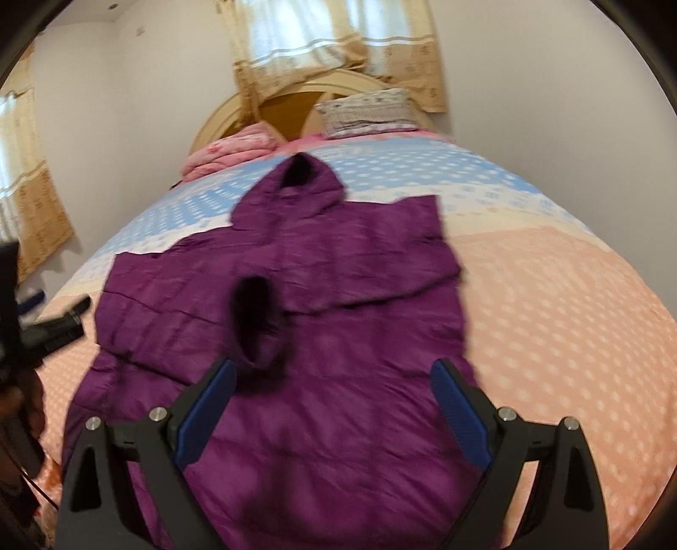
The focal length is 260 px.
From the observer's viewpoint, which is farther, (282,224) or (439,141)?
(439,141)

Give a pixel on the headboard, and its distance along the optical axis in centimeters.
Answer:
[236, 105], 139.3 centimeters

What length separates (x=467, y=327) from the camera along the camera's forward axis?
19.3 cm

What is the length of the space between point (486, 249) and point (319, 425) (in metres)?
0.274

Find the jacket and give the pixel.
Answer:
(322, 304)

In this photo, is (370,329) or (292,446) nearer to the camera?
(292,446)

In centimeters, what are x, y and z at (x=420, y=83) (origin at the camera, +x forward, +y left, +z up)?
(123.9, -59.1, 135.7)

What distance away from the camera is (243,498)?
10.6cm

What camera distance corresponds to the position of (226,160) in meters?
1.227

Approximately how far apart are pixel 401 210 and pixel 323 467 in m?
0.300

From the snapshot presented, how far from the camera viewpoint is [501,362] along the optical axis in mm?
157

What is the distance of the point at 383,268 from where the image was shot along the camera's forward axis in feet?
0.800

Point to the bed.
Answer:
(571, 317)

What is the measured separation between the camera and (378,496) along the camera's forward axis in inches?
3.91

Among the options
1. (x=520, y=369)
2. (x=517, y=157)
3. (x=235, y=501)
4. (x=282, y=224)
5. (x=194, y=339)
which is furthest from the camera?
(x=517, y=157)

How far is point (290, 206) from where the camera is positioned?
462 mm

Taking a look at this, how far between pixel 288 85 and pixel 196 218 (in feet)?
4.328

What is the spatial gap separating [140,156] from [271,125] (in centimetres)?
128.6

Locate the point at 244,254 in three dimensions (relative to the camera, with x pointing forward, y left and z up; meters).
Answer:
(0.334, 0.116, 0.046)

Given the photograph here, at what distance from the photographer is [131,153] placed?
5.006 ft
